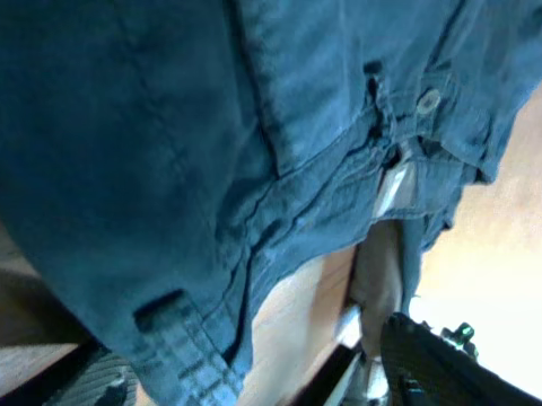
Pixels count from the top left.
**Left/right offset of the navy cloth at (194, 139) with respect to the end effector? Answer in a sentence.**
The side offset from the fingertips to the navy cloth works out to 1.5 centimetres left.

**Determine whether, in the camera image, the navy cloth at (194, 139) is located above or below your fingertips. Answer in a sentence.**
The navy cloth at (194, 139) appears above the fingertips in the camera image.

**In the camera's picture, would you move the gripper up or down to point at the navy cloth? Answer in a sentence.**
Pointing the TCP at the navy cloth means moving it in the image up.

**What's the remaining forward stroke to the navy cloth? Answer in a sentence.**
For the fingertips to be even with the navy cloth, the arm must advance 1.2 centimetres.

